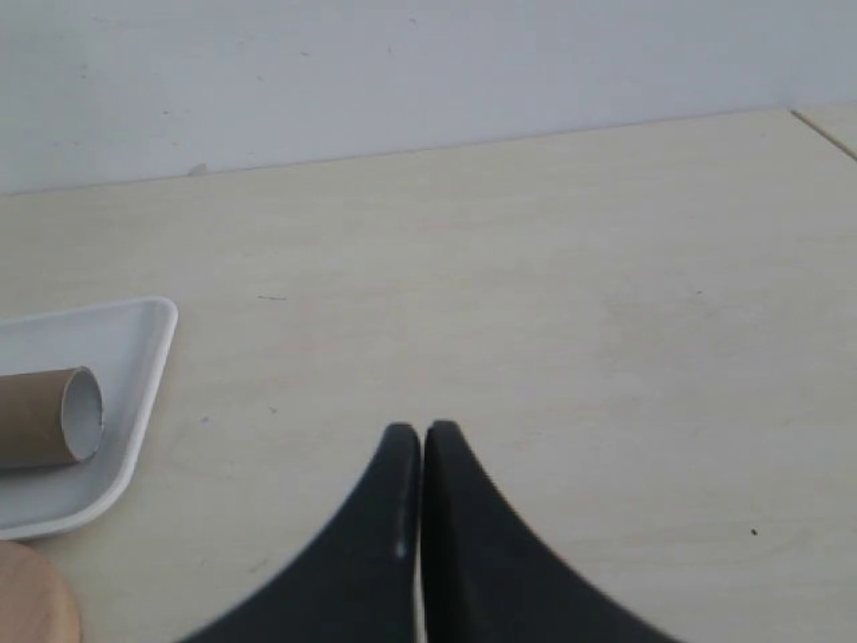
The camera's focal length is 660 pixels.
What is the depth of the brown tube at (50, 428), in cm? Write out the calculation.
True size ~ 4.7 cm
Edges: (45, 372), (54, 464)
Size in the image = sqrt((54 - 45)**2 + (464 - 372)**2) = 92 px
Depth = focal length * true size / size in the image = 660 * 4.7 / 92 = 33.7 cm
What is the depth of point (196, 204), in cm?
62.2
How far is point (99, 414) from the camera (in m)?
0.37
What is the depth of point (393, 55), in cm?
61.5
